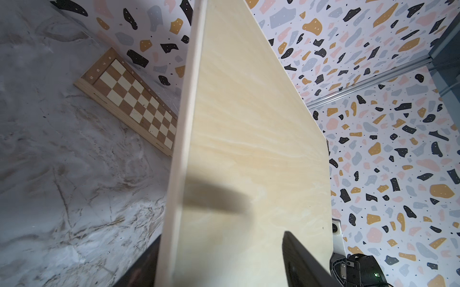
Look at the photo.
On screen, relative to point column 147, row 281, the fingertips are higher.
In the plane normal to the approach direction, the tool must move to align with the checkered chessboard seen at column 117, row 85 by 23.3 centimeters left and 4.8 centimeters up.
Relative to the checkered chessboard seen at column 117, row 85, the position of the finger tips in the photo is lower.
